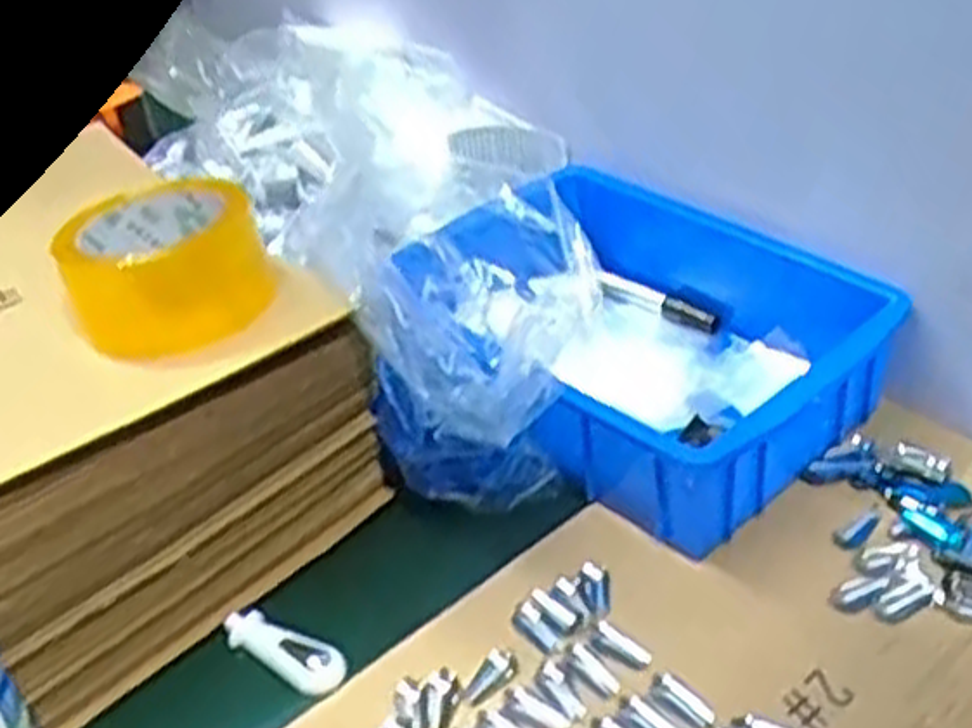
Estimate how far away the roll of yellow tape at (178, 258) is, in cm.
67.8
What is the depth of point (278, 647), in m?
0.65
